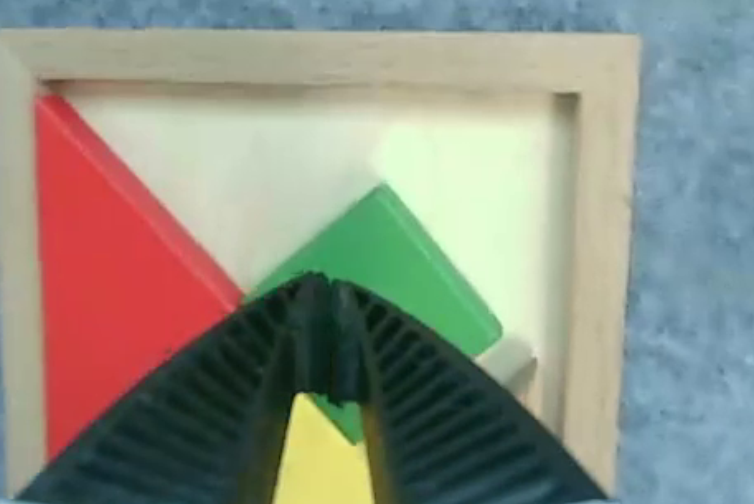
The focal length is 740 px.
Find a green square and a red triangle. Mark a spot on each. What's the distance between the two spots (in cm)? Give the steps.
Green square: at (377, 247), depth ≈ 13.4 cm
Red triangle: at (131, 288), depth ≈ 14.2 cm
Gap in the image plane ≈ 4.8 cm
Depth gap = 14.2 − 13.4 = 0.8 cm
Straight-line distance = √(gap in the image plane² + depth gap²) = √(4.8² + 0.8²) = 4.9 cm
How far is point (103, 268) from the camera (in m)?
0.143
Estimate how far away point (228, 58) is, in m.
0.137
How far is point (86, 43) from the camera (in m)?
0.141
